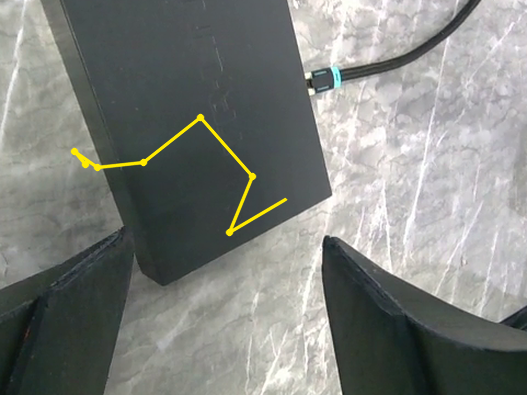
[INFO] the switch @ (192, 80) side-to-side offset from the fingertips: left 1.5 centimetres
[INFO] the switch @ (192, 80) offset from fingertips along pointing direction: 6.1 centimetres
